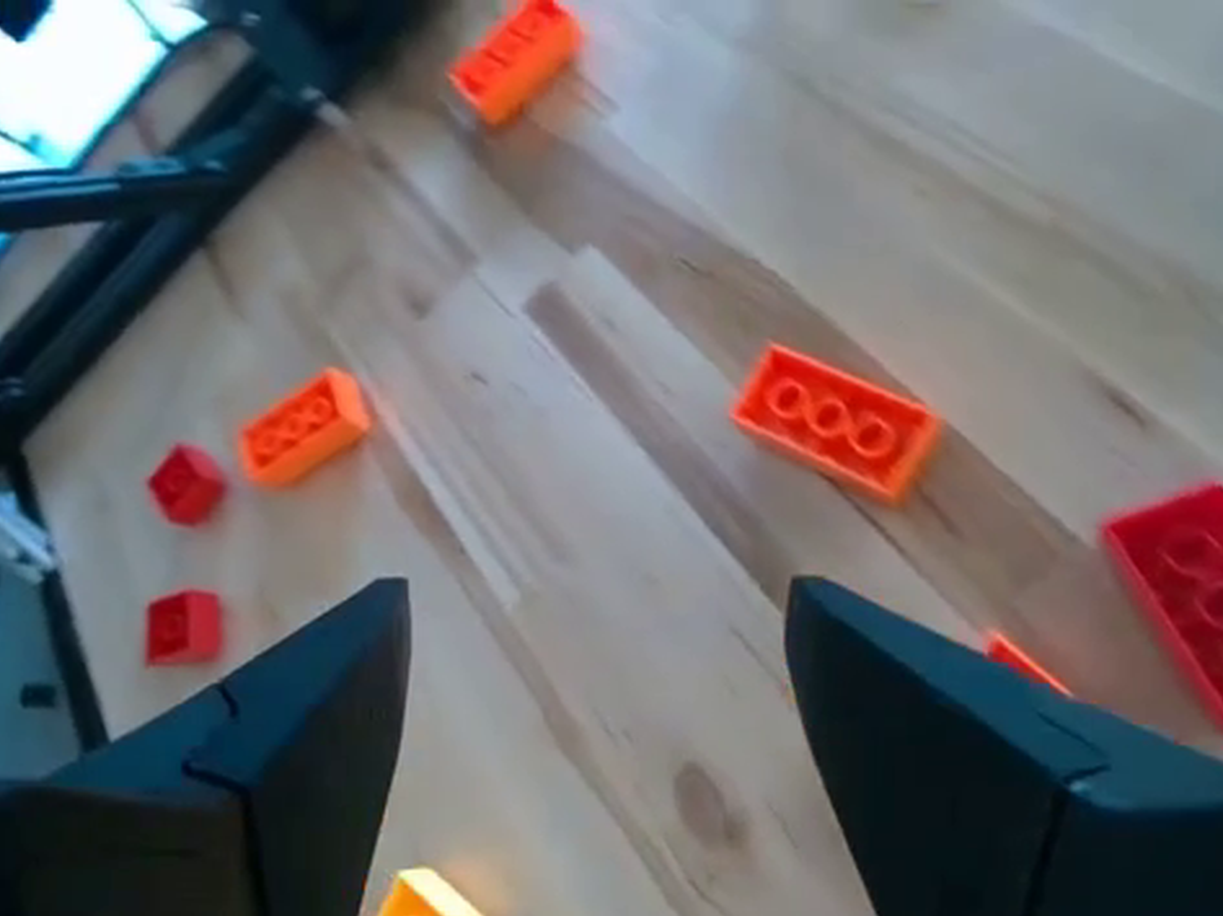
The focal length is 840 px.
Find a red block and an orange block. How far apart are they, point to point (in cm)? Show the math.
Red block: pixel (1211, 601), depth: about 23.1 cm
Orange block: pixel (839, 423), depth: about 29.9 cm
Gap in the image plane: about 9.6 cm
Depth gap = 29.9 - 23.1 = 6.8 cm
Total distance = sqrt(gap in the image plane^2 + depth gap^2) = sqrt(9.6^2 + 6.8^2) = 11.8 cm
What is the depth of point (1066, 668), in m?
0.259
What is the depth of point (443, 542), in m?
0.382
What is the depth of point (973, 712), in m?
0.069
